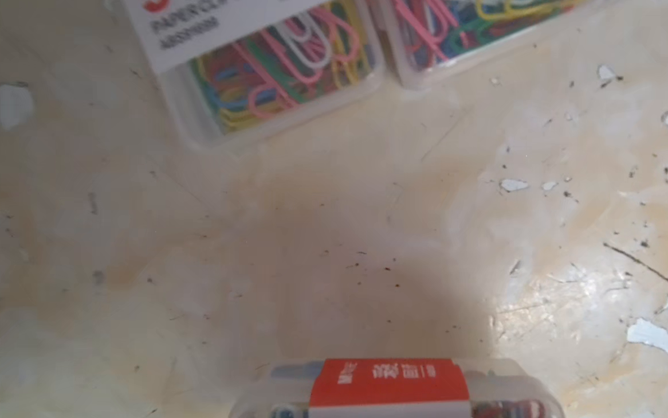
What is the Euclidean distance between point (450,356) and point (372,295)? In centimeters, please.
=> Around 3.2 centimeters, point to point.
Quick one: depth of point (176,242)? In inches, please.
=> Roughly 4.9 inches from the viewpoint.
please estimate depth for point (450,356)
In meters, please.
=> 0.118 meters from the camera.
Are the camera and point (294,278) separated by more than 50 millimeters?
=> yes
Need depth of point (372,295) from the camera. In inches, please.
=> It's roughly 4.7 inches from the lens.
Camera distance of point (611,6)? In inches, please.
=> Roughly 3.9 inches.
